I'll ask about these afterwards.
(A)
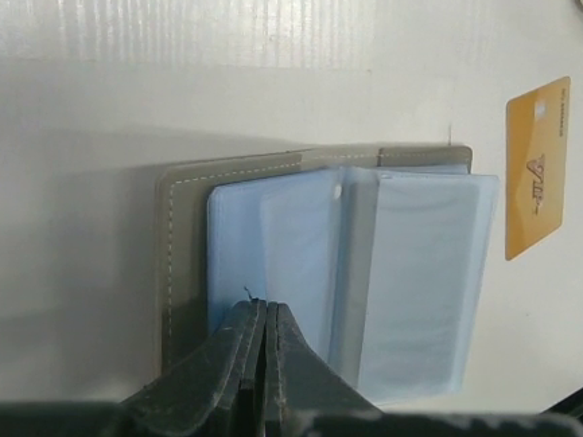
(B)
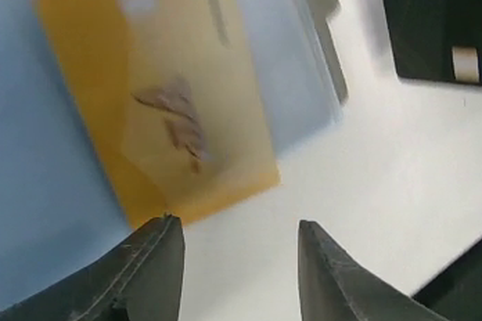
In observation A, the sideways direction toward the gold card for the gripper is right.
